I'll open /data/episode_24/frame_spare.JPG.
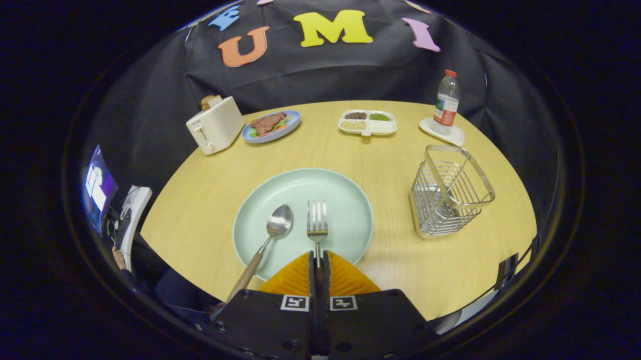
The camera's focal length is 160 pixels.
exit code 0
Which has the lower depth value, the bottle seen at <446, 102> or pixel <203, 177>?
the bottle seen at <446, 102>
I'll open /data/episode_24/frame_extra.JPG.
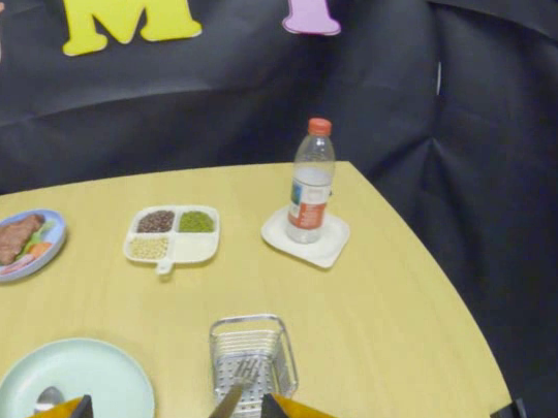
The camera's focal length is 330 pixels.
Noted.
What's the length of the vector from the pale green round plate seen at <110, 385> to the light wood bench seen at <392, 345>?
approximately 0.362 metres
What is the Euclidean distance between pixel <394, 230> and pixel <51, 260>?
approximately 0.630 metres
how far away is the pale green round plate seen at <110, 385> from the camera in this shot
approximately 0.287 metres
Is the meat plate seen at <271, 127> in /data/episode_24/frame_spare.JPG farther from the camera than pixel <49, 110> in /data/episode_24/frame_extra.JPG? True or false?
false
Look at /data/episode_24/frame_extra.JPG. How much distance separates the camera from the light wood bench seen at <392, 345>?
approximately 0.395 metres
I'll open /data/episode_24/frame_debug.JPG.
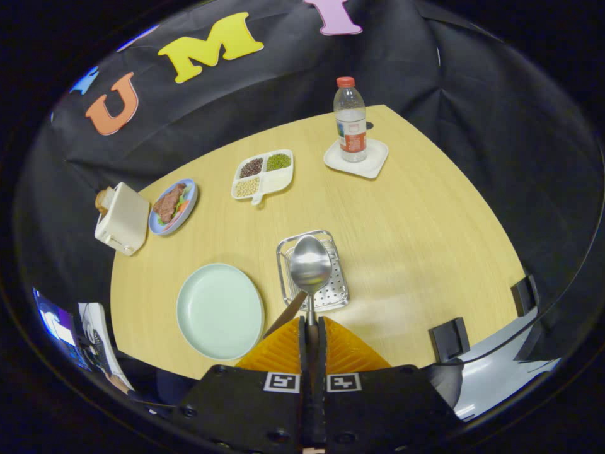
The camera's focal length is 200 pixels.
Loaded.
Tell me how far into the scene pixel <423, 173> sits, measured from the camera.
approximately 0.372 metres
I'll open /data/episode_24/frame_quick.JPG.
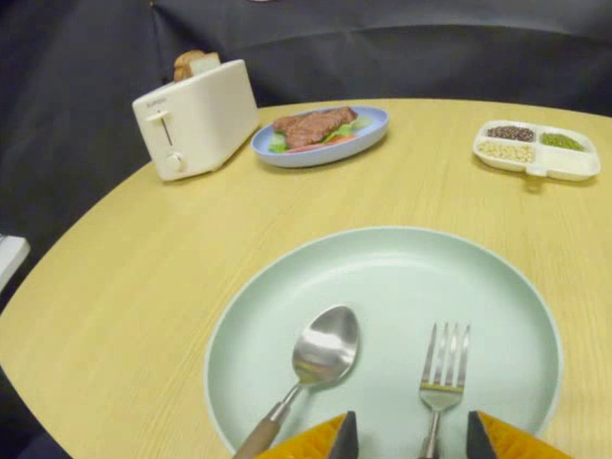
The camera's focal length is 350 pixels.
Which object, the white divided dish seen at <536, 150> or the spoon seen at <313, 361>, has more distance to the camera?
the white divided dish
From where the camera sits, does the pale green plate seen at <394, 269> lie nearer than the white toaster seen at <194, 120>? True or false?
true
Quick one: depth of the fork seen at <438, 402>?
approximately 0.147 metres
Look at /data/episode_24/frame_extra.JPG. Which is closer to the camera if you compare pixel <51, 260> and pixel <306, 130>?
pixel <51, 260>
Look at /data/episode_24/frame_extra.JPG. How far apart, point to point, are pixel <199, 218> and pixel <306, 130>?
approximately 0.520 metres
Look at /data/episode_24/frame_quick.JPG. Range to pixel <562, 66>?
approximately 0.540 metres
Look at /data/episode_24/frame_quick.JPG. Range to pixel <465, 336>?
approximately 0.178 metres
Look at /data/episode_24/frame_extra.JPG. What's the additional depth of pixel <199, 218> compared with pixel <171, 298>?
approximately 0.152 metres
